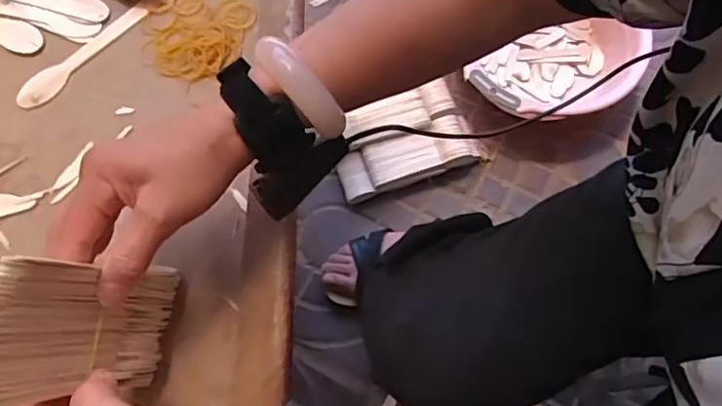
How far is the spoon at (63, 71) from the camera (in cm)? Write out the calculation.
Edge pixels: (20, 108), (141, 5)
Physical span across the view ≈ 13.8 cm
Span in the image = √((141 − 20)² + (108 − 5)²) = 159 px
Focal length ≈ 570 px
Depth = focal length × physical span / span in the image = 570 × 13.8 / 159 = 49.5 cm
